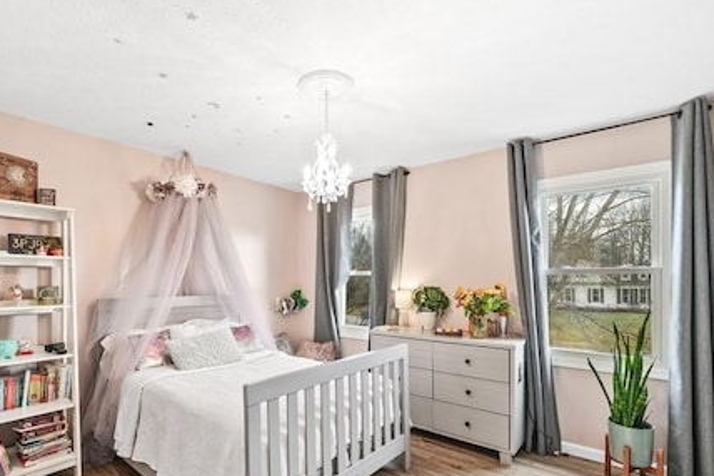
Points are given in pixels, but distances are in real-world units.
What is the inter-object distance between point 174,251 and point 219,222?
50 centimetres

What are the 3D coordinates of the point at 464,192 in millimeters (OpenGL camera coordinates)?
(930, 364, -3702)

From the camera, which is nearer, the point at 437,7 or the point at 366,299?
the point at 437,7

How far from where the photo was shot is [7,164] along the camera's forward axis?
92.4 inches

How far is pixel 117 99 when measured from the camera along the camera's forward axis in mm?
2438

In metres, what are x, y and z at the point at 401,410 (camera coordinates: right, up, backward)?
(0.31, -1.25, -2.76)

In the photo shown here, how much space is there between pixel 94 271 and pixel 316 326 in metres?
2.31

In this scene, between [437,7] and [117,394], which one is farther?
[117,394]

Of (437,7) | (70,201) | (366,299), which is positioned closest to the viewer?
(437,7)

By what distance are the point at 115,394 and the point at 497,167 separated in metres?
3.47

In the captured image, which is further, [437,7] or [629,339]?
[629,339]

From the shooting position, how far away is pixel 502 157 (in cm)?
353

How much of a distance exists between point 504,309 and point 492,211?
0.85 m

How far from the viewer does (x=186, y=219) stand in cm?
322

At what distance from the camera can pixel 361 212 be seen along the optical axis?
14.4 feet

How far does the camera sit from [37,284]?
258cm

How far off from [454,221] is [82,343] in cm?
327

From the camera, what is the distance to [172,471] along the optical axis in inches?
77.1

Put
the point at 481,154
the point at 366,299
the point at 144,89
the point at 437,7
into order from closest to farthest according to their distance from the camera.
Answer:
the point at 437,7 < the point at 144,89 < the point at 481,154 < the point at 366,299

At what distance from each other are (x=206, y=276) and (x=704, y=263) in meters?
3.52

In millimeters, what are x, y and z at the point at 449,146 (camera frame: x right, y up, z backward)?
(744, 729, -3502)

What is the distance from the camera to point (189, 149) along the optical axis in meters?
3.34

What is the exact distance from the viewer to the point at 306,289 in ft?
15.2
